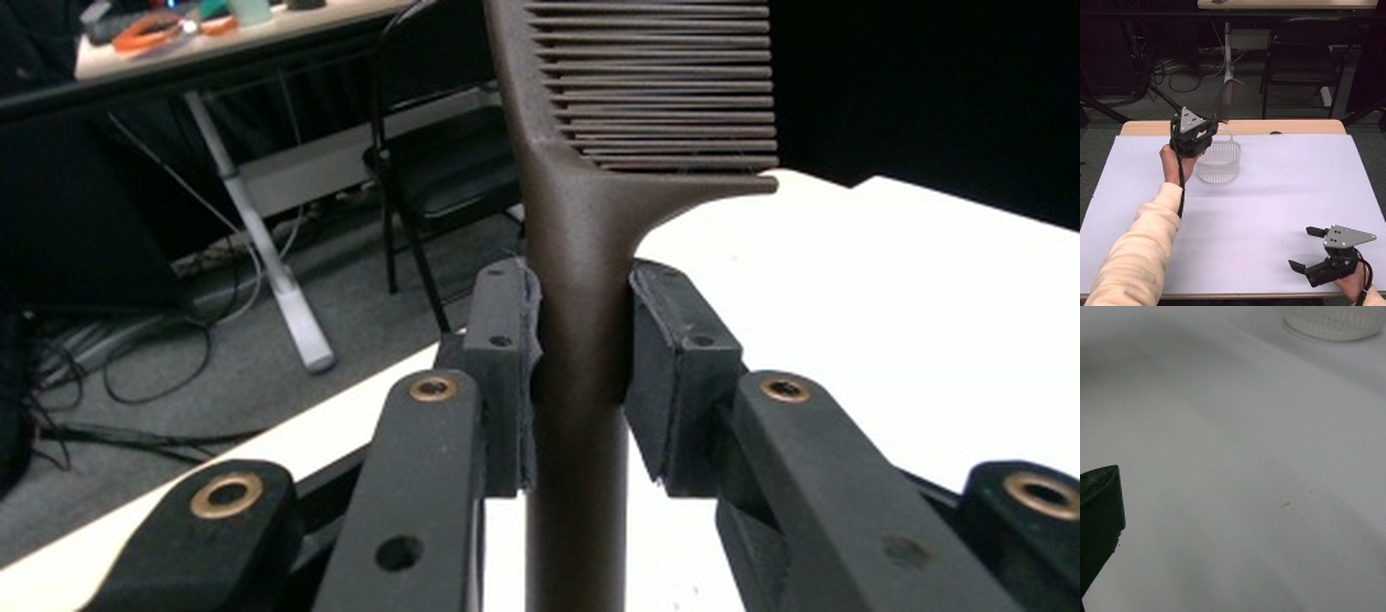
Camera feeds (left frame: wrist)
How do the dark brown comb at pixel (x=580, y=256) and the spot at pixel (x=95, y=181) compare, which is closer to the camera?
the dark brown comb at pixel (x=580, y=256)
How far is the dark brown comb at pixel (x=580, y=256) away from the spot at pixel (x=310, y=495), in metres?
0.057 metres
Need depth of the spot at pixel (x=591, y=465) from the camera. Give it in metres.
0.102 metres
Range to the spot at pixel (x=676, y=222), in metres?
0.485 metres
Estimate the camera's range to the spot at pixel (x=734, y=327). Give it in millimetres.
362 millimetres
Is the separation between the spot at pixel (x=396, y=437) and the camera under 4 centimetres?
no
